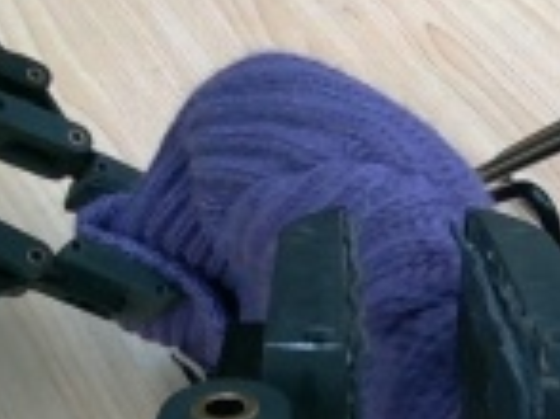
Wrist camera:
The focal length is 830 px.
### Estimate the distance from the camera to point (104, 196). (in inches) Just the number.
9.9

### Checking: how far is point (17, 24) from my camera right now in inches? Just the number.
17.2

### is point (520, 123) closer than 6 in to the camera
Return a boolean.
False

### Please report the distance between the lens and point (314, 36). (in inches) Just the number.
16.1

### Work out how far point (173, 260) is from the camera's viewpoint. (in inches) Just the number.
9.8

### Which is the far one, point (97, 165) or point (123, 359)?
point (123, 359)

